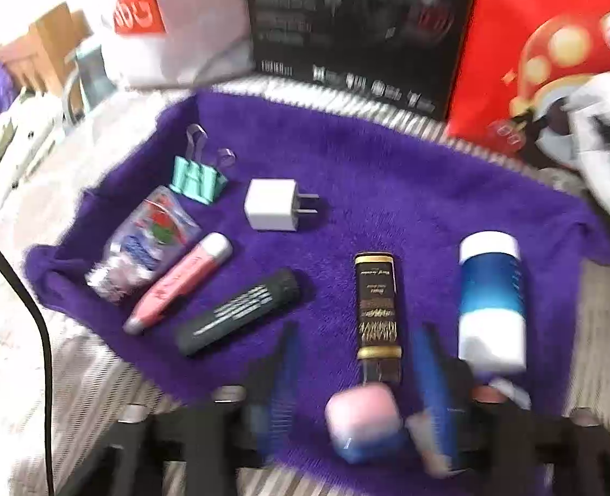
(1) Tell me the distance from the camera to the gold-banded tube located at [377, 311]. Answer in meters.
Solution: About 0.175 meters
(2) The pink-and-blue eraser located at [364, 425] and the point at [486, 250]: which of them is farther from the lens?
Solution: The point at [486, 250]
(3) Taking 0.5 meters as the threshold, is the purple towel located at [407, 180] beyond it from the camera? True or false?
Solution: False
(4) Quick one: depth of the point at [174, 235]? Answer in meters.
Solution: About 0.207 meters
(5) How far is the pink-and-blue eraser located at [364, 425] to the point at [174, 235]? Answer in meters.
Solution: About 0.159 meters
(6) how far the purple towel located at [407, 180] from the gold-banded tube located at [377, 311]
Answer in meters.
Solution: About 0.101 meters
